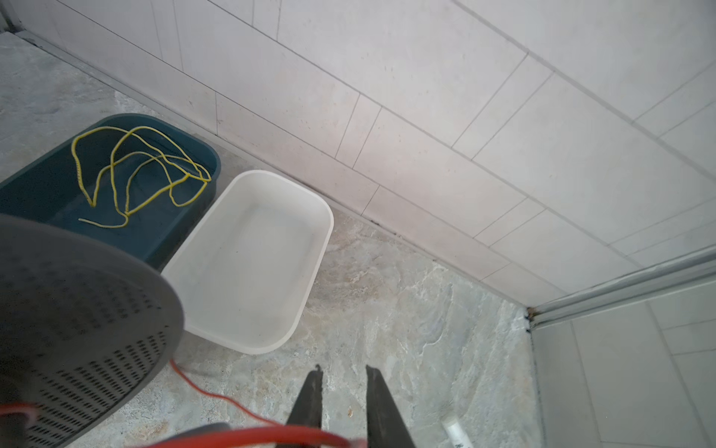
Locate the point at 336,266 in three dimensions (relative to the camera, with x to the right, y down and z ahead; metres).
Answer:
(-0.016, 0.041, 0.442)

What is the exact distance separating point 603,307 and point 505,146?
371mm

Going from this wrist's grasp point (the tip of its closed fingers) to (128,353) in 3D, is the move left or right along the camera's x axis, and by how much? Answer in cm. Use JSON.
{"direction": "left", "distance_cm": 10.8}

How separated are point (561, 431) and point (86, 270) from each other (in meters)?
0.688

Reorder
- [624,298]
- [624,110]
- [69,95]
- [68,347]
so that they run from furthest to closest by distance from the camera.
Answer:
[624,298] → [69,95] → [624,110] → [68,347]

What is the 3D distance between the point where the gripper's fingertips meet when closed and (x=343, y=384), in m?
0.295

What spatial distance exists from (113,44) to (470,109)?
0.600 metres

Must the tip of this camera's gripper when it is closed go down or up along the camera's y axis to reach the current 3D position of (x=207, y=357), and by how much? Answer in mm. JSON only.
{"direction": "down", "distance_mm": 85}

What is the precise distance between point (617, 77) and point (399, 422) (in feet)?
1.356

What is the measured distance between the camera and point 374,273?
0.462m

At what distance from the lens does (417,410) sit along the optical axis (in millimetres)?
374

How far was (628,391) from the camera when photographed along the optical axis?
0.403 meters

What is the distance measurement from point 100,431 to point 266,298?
20.4cm

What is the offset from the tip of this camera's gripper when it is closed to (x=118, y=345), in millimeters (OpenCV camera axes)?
(-105, -5, 23)

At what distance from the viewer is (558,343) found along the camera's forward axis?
52.7 centimetres

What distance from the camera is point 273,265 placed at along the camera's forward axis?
39.8 cm

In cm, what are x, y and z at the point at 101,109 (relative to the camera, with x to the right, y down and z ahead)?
(-41.2, -21.2, 42.8)

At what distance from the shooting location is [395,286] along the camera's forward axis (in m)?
0.464

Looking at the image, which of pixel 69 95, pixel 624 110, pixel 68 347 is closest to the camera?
pixel 68 347

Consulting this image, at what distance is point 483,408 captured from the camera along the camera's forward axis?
41.2cm

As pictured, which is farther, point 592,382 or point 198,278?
point 592,382

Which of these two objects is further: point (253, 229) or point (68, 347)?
point (253, 229)

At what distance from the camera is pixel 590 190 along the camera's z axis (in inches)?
14.48

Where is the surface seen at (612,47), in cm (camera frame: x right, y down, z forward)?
(27.9, -19.0, 26.4)

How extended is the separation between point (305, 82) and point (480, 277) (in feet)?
1.696

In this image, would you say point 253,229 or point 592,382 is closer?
point 253,229

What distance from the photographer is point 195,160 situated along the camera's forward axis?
39.6 centimetres
